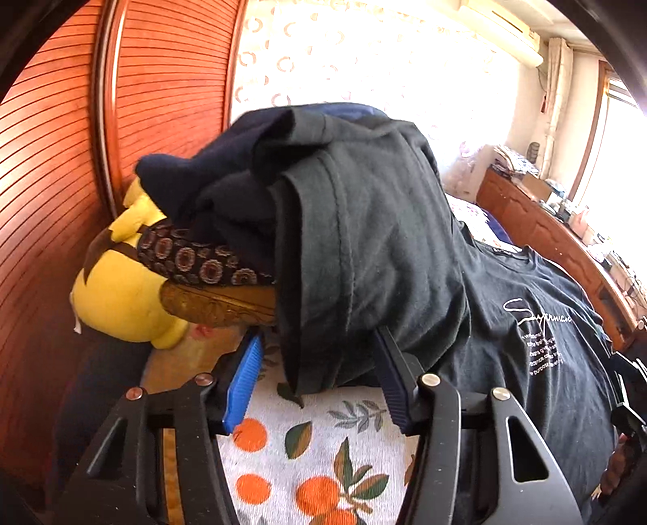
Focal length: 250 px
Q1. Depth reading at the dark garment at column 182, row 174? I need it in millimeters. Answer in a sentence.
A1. That's 123 millimeters.

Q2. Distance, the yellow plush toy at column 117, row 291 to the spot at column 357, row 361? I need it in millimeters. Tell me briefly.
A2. Approximately 389 millimeters.

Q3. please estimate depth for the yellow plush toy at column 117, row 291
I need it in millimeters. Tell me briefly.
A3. 308 millimeters.

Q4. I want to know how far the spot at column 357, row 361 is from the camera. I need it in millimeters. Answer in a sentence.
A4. The depth is 119 millimeters.

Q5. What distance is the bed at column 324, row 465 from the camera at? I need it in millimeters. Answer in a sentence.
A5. It's roughly 115 millimeters from the lens.

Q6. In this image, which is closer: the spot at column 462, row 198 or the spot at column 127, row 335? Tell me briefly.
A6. Closer: the spot at column 127, row 335

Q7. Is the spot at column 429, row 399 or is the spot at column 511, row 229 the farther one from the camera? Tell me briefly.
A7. The spot at column 511, row 229.

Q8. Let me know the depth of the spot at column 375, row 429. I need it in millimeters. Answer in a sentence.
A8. That's 138 millimeters.

